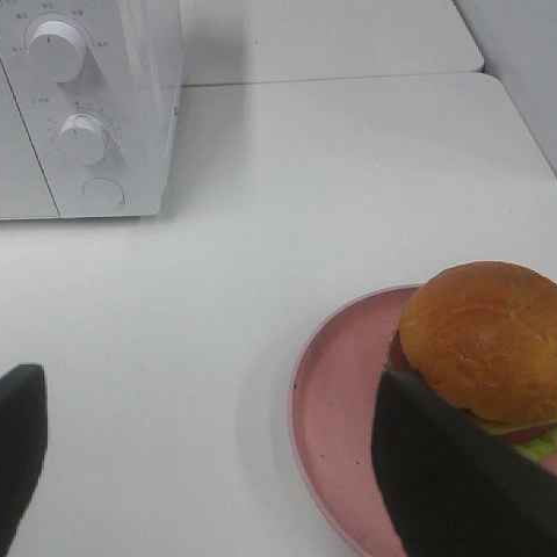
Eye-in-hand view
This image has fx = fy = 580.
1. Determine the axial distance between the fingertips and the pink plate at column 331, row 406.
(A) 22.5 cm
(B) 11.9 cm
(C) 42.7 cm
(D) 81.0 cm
(A)
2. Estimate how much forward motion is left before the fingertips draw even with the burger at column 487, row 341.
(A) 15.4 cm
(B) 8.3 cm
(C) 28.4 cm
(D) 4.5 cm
(A)
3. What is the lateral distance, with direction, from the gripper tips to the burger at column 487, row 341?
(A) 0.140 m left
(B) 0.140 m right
(B)
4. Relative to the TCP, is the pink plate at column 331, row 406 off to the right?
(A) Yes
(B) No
(A)
